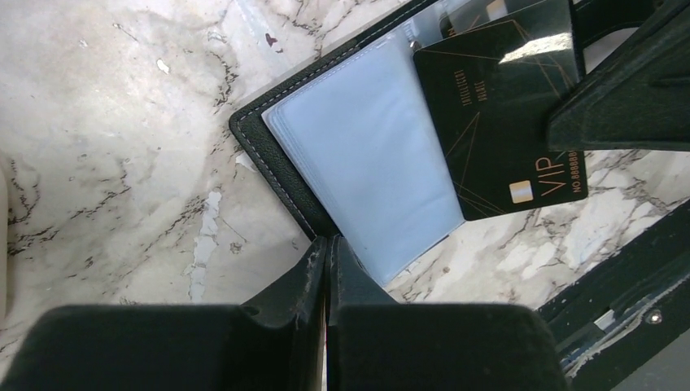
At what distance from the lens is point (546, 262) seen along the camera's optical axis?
21.4 cm

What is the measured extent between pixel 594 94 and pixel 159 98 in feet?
0.507

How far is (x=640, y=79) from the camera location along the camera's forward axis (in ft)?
0.380

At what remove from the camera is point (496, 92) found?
14.1cm

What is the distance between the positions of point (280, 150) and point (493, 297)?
15.4cm

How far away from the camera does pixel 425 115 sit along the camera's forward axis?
0.501 ft

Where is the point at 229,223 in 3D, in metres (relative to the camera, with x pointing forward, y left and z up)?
(0.147, 0.049, -0.010)

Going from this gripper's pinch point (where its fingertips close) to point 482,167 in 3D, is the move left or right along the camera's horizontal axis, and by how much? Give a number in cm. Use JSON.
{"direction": "right", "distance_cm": 6.7}

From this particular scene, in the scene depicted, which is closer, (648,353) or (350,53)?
(350,53)

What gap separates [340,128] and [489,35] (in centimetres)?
6.7

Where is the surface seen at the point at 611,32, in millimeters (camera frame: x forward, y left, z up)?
(172, -130, 82)

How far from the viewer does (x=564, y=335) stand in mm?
242

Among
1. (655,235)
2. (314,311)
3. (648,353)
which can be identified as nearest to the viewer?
(314,311)

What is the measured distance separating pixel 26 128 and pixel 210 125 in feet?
0.189

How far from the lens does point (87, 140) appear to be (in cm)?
12.3

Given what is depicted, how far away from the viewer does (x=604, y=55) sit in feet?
0.585

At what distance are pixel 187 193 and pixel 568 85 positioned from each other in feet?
0.498

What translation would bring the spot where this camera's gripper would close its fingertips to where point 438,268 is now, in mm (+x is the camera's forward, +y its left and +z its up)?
(40, -56, -18)

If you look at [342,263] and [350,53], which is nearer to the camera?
[342,263]

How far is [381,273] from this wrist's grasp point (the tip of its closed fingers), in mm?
33

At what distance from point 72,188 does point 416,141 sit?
134 mm

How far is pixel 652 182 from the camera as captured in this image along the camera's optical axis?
0.725ft

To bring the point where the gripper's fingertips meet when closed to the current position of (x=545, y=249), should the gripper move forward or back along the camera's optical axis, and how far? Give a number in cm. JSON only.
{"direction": "forward", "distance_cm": 6.1}

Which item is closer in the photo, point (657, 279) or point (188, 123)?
point (188, 123)

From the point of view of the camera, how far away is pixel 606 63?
12.2 cm

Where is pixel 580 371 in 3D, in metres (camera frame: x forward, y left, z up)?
(0.254, -0.170, -0.125)

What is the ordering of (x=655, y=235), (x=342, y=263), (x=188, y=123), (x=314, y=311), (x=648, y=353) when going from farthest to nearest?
(x=648, y=353)
(x=655, y=235)
(x=188, y=123)
(x=342, y=263)
(x=314, y=311)
